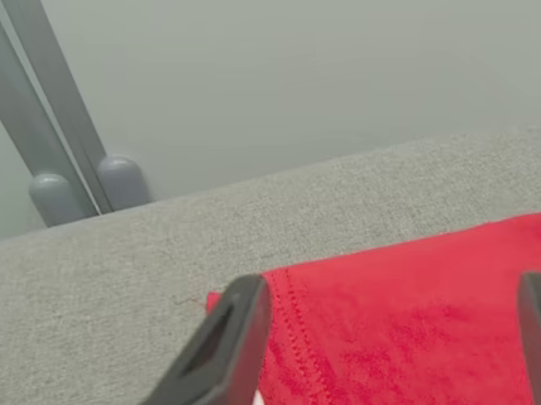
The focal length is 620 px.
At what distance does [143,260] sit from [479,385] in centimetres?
21.1

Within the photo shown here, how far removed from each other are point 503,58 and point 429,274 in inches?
21.17

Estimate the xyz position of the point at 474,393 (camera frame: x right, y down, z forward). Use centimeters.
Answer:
(5.6, 5.2, 16.2)

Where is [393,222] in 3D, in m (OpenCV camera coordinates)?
(0.064, 0.011, 0.322)

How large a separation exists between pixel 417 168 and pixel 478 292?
0.179 meters

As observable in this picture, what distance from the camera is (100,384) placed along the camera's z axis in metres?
0.269

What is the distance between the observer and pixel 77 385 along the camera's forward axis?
10.68 inches

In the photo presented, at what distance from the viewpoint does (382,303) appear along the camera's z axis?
19.8 centimetres

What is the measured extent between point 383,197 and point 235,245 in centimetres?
8.5

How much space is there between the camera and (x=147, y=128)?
2.155ft

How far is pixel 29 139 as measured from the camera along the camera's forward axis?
2.110 ft

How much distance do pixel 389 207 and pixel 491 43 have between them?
0.401m

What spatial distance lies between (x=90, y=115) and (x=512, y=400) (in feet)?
1.814

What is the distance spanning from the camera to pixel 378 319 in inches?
7.63

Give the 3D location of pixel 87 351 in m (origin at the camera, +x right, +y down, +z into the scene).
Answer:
(-0.079, 0.066, 0.287)

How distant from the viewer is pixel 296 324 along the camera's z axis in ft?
0.665

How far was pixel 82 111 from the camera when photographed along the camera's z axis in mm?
634

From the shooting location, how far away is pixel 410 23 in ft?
2.055
